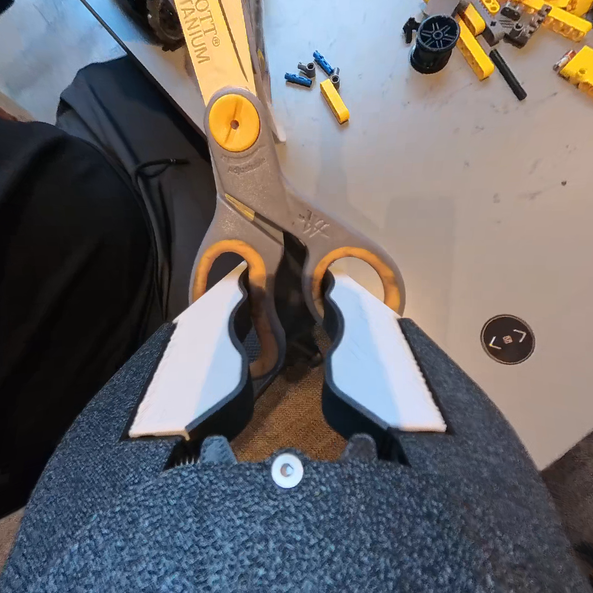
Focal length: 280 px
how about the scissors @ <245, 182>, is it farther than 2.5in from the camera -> Yes.
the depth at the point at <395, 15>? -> Roughly 237mm from the viewpoint.
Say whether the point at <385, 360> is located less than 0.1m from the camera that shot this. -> Yes.
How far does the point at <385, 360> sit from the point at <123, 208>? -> Roughly 317mm.
